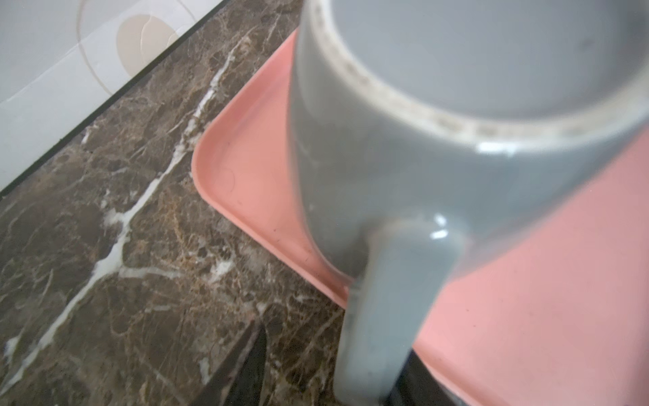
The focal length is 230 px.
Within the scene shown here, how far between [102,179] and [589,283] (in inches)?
11.28

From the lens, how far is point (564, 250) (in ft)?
0.39

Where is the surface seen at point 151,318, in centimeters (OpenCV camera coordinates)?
(-9.1, 5.8, 12.2)

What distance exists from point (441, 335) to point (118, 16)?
0.31m

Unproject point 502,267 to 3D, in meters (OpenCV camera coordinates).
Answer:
(0.093, 0.031, 0.117)

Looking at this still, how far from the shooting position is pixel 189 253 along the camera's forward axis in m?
0.13

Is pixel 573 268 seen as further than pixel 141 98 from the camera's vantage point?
No

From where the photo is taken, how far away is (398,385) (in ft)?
0.23

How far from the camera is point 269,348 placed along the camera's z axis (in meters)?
0.11

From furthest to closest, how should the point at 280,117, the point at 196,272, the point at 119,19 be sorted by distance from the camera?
1. the point at 119,19
2. the point at 280,117
3. the point at 196,272

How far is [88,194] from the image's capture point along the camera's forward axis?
0.15 metres

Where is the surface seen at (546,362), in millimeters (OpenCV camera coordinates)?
(101, 67, 103)

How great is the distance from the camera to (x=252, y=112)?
6.16 inches

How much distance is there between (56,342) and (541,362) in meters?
0.24

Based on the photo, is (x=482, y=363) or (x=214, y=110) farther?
(x=214, y=110)

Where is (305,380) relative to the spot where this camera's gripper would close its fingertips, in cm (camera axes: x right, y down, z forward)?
(-0.7, 2.8, 1.4)

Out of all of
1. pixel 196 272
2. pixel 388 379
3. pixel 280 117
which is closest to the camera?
pixel 388 379

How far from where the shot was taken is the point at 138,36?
0.20 meters

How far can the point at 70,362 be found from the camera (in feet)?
0.38

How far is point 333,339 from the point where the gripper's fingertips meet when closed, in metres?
0.02

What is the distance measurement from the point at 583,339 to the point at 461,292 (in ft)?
0.18

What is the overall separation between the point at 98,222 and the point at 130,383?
0.09 m

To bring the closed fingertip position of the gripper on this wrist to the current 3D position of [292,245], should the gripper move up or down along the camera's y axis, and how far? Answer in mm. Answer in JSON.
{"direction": "up", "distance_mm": 29}

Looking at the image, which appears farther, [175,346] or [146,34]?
[146,34]

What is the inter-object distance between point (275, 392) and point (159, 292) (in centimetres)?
8.0

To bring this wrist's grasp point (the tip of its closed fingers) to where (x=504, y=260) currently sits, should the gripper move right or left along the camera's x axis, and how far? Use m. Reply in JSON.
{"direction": "right", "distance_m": 0.095}

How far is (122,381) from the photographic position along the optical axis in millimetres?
113
